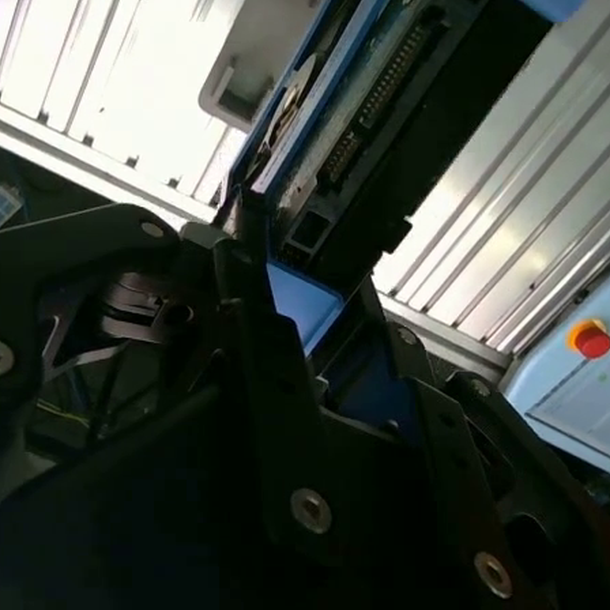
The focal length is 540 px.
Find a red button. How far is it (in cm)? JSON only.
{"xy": [594, 343], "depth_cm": 50.2}
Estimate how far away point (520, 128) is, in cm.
46.0
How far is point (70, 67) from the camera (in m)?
0.431
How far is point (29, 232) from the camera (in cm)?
9.2
